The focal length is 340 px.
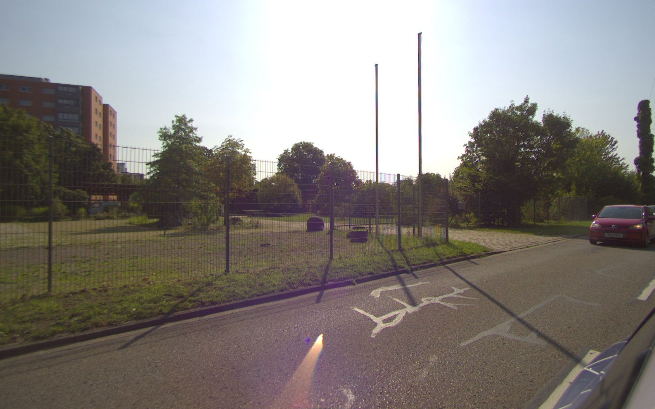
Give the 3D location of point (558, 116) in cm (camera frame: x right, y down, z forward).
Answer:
(1610, -553, 2314)

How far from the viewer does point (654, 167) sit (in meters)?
32.8

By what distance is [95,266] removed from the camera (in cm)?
755

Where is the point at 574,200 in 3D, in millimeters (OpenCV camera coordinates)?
(20363, -19, 27461)

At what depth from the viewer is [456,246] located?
968 cm

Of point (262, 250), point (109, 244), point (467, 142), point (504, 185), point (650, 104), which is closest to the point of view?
point (262, 250)

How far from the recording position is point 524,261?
845cm

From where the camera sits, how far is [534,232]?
637 inches

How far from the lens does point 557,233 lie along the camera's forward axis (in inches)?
627

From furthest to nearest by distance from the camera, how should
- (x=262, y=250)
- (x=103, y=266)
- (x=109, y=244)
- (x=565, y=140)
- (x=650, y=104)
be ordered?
(x=650, y=104)
(x=565, y=140)
(x=109, y=244)
(x=262, y=250)
(x=103, y=266)

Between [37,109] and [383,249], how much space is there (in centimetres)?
8494

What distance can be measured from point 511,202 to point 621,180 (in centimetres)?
1992

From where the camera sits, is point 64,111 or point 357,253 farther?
point 64,111

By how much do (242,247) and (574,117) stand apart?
23595mm

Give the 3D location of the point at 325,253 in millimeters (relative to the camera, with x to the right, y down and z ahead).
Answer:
(63, 1354, 9021)

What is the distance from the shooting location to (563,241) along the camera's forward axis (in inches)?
507

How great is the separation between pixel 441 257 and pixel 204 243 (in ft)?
26.3

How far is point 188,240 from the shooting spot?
12.8m

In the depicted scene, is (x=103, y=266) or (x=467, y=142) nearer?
(x=103, y=266)

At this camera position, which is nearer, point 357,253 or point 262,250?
point 357,253

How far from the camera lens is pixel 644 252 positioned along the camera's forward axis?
33.2 feet

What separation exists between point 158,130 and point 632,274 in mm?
31138

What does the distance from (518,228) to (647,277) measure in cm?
1196
